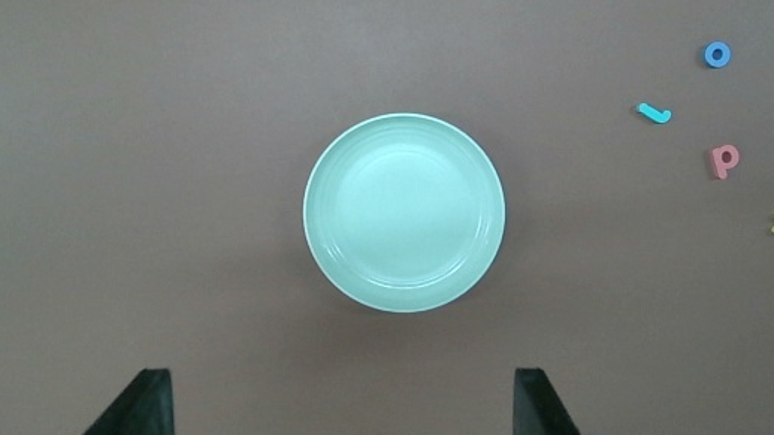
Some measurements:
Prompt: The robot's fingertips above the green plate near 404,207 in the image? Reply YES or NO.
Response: NO

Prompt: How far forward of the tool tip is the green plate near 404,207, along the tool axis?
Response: approx. 42.5 centimetres

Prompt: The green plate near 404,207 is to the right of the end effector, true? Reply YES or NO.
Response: YES

